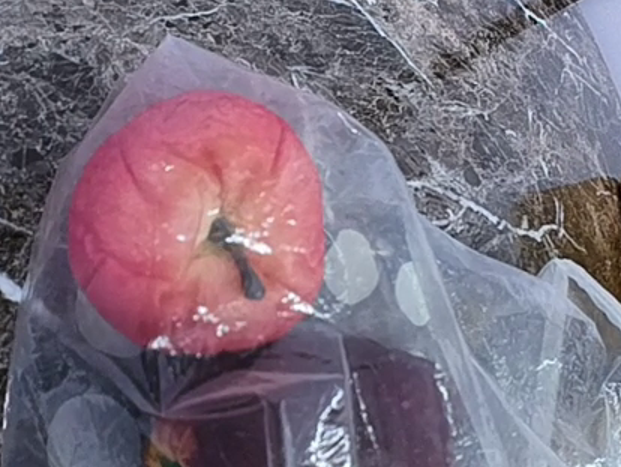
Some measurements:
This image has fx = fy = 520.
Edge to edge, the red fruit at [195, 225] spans two inches.
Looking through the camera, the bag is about four inches away.
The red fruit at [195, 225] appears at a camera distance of four inches.
